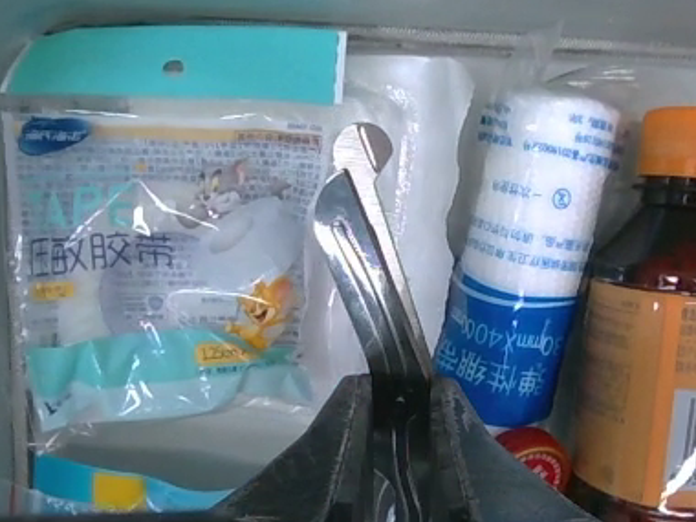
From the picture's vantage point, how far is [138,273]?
166mm

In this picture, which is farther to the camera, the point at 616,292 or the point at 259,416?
the point at 259,416

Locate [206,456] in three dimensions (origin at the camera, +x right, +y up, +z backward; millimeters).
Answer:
(-37, -52, -192)

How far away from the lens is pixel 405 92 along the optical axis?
18.2 cm

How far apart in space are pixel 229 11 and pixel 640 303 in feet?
0.380

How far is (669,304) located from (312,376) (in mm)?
83

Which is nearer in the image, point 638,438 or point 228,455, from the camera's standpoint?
point 638,438

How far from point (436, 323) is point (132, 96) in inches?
3.52

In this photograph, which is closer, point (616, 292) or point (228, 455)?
point (616, 292)

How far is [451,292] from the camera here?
0.178m

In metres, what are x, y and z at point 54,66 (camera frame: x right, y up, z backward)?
(-0.067, 0.044, -0.174)

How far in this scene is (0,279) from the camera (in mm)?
183

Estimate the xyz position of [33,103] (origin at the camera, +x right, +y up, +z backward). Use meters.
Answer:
(-0.071, 0.035, -0.171)

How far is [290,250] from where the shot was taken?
6.57 inches

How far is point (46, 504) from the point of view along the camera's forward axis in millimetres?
185

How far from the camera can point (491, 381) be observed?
0.166 meters

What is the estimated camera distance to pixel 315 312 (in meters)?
0.172

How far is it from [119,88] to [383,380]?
0.090m

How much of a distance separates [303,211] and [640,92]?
0.323 ft

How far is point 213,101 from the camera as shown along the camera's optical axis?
0.553 ft

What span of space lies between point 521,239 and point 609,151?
0.096 feet
